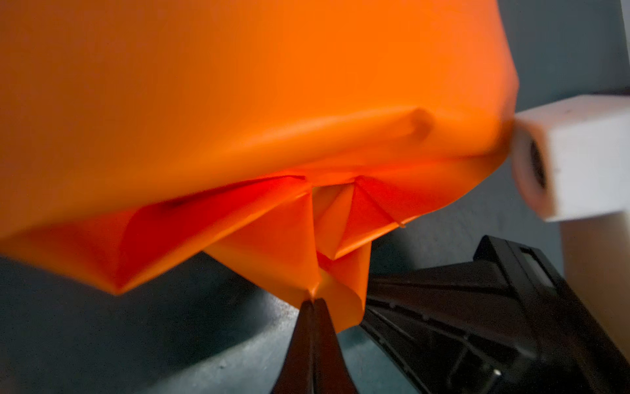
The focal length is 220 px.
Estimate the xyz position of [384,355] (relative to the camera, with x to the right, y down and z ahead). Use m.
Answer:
(0.048, 0.102, 0.146)

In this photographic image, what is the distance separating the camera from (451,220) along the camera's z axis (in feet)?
0.576

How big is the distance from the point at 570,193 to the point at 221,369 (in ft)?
0.502

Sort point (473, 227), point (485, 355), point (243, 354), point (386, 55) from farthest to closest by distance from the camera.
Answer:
point (473, 227) > point (243, 354) > point (485, 355) > point (386, 55)

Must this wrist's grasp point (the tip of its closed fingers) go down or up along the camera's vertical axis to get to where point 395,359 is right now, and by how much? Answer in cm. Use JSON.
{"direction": "down", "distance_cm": 3.6}

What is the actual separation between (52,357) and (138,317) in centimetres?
2.9

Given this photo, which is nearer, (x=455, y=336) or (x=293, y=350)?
(x=293, y=350)

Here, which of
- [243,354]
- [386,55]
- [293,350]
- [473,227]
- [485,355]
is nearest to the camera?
[386,55]

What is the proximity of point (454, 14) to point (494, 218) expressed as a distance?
19.8 centimetres

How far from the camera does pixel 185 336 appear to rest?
0.104 metres

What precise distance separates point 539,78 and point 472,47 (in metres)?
0.272

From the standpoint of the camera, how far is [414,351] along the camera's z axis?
11.8 centimetres

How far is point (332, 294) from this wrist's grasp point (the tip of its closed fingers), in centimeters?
1.4

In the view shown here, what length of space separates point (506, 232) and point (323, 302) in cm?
20.6

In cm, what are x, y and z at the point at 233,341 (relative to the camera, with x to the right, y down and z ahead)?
(-4.0, 7.2, 11.2)

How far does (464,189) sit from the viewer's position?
0.091 metres

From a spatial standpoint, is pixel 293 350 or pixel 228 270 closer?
pixel 293 350

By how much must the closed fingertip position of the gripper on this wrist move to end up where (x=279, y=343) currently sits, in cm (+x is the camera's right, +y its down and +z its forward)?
(-1.7, 2.8, 2.6)

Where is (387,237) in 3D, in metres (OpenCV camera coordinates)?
(0.052, 0.030, 0.150)

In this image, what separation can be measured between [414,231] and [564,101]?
0.341 ft

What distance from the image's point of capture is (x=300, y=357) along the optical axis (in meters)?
0.066

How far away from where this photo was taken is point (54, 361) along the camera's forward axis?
0.087 metres

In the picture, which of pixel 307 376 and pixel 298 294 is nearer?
pixel 307 376

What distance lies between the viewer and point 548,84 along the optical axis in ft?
0.786

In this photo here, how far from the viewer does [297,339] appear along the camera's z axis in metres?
0.073

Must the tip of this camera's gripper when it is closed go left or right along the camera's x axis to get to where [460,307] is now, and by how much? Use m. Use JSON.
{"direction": "right", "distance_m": 0.067}

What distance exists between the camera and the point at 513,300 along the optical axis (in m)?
0.097
